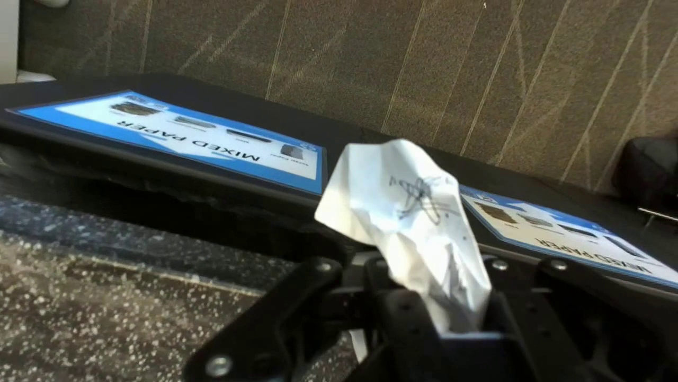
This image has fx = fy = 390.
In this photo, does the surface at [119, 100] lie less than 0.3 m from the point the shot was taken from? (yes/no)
no

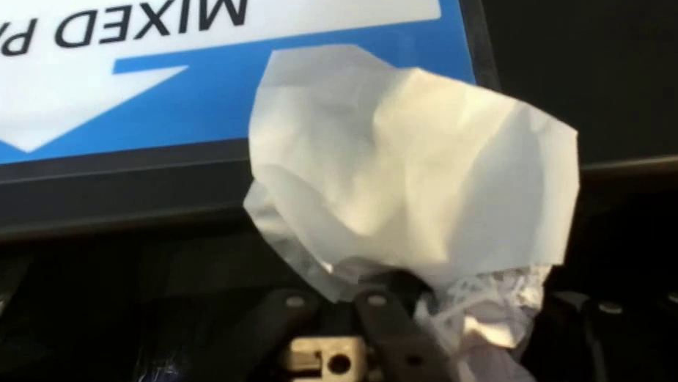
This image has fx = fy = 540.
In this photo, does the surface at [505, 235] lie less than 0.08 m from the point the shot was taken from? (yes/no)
no

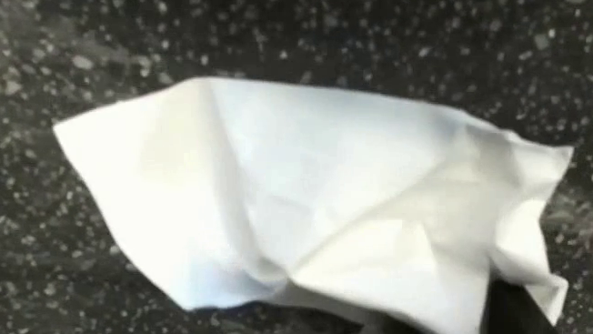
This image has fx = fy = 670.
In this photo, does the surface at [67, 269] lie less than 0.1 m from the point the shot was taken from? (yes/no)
no

